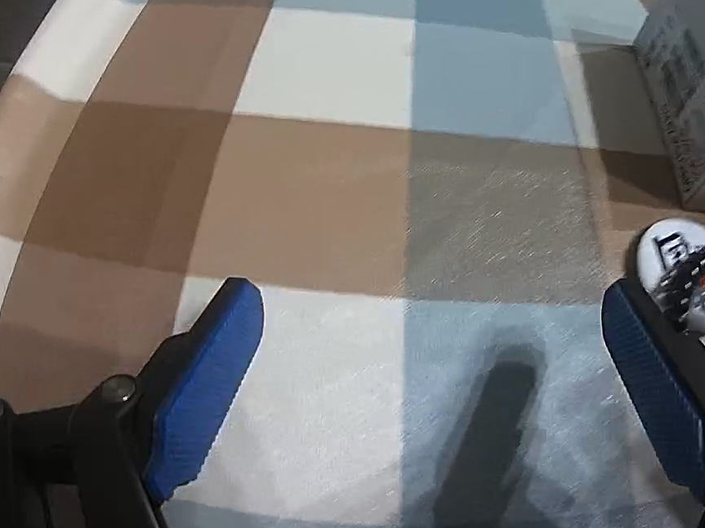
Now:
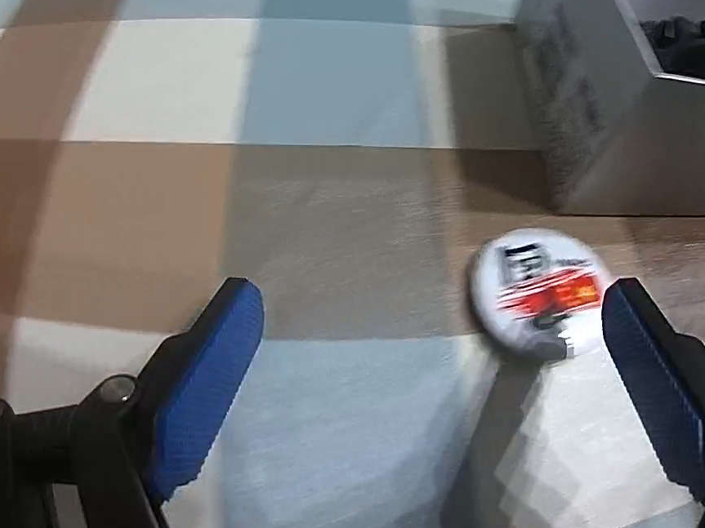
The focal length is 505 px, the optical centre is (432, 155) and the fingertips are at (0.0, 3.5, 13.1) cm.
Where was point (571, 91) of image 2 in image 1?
[700, 105]
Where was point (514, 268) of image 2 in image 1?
[667, 254]
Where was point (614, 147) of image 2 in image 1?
out of view
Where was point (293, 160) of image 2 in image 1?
[464, 147]
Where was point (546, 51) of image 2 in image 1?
[673, 70]
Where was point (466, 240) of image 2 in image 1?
[618, 226]
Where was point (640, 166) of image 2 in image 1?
out of view
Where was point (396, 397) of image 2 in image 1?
[550, 357]
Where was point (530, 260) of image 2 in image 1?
[677, 247]
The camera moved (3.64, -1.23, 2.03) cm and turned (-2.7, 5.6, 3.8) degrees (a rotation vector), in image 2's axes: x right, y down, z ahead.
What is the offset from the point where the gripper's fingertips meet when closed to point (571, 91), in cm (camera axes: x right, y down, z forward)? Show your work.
Same point in image 1: (700, 105)
Lens distortion: too large to triangulate
Estimated depth ≈ 15.3 cm
Right of the camera ≈ 4.4 cm
Down from the camera ≈ -2.0 cm
Offset = (right, down, depth) − fingertips = (4.4, -2.0, 15.3) − (0.0, 3.5, 13.1) = (4.4, -5.5, 2.2) cm
Between the fingers? no
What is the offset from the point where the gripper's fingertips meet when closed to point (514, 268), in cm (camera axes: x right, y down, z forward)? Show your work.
Same point in image 1: (667, 254)
Lens distortion: too large to triangulate
Estimated depth ≈ 13.8 cm
Right of the camera = (x − centre x) × depth ÷ focal length = (514 − 432) × 13.8 ÷ 505 = 2.2 cm
Down from the camera = (y − centre y) × depth ÷ focal length = (268 − 155) × 13.8 ÷ 505 = 3.1 cm
Offset = (right, down, depth) − fingertips = (2.2, 3.1, 13.8) − (0.0, 3.5, 13.1) = (2.2, -0.4, 0.7) cm
Between the fingers? maybe
